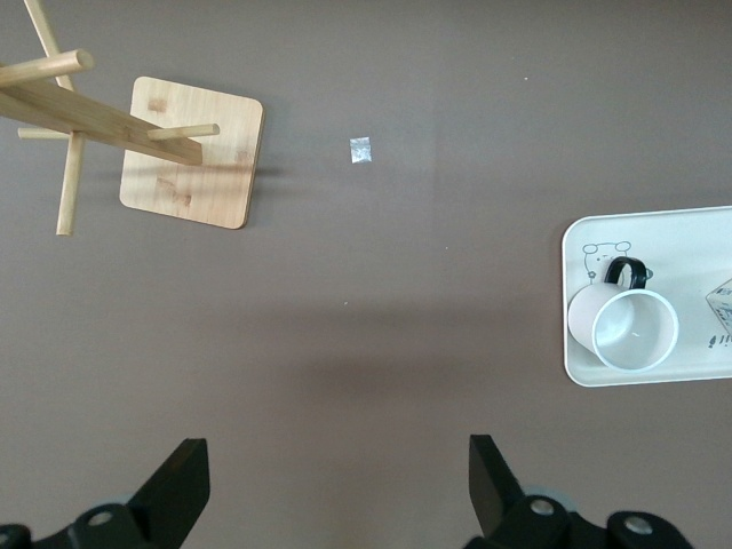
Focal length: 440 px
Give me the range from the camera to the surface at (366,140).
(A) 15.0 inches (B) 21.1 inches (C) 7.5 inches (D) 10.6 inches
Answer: (B)
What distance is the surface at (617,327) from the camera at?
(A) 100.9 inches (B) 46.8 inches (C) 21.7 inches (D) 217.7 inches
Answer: (C)
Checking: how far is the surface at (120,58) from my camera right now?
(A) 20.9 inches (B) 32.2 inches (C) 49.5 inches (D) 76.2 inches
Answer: (A)
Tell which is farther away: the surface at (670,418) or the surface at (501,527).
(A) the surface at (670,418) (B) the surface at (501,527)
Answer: (A)
